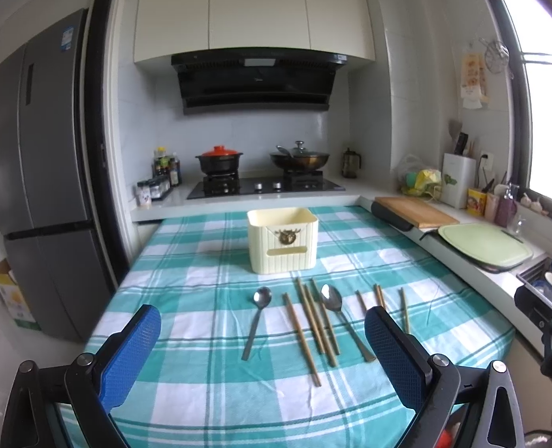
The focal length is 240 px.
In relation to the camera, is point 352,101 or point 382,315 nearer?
point 382,315

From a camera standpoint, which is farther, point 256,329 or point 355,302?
point 355,302

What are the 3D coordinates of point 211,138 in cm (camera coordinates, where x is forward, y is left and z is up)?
(143.6, 39.5, 54.4)

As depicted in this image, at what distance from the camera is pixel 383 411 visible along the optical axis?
0.234 metres

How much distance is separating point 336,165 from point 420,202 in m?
0.783

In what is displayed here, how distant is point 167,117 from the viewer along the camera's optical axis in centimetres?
133.1

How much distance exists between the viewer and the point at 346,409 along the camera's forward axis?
246mm

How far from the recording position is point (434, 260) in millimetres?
617

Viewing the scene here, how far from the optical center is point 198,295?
1.645 feet

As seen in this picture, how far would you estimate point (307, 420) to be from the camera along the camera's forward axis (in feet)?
0.772

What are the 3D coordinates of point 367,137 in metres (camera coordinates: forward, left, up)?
(1.341, -0.554, 0.528)

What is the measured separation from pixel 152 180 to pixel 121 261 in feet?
1.329

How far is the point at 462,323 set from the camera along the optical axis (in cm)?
36.7

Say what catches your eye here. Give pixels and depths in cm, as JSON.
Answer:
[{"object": "holder", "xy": [283, 239], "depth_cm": 56.1}]

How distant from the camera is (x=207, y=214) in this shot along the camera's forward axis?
992mm

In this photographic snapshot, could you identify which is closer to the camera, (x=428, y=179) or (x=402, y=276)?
(x=402, y=276)

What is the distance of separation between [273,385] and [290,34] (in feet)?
4.465

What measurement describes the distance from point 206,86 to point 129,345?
1411mm
